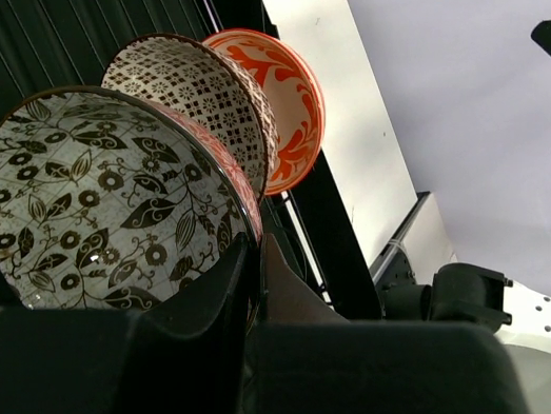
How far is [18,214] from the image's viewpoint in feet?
0.54

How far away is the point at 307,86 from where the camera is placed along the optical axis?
253 millimetres

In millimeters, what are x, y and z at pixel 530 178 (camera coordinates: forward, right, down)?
(662, 412, -46)

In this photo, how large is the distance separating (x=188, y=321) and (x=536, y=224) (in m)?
0.77

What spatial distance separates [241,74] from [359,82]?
47.7cm

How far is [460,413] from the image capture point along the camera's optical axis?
0.099 ft

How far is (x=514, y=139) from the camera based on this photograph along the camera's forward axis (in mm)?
647

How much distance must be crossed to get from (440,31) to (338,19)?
0.16 m

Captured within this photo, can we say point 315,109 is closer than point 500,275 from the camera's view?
Yes

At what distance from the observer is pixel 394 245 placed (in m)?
0.63

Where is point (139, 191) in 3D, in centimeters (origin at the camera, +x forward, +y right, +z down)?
(17.6, -5.8, -0.7)

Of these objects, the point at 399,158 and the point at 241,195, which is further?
the point at 399,158

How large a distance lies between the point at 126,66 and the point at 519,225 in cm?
70.6

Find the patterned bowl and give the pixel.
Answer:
[201, 95]

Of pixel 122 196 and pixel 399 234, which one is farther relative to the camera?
pixel 399 234

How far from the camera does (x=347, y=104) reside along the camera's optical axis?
1.948 ft

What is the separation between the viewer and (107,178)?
173 millimetres

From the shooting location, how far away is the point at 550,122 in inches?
23.99
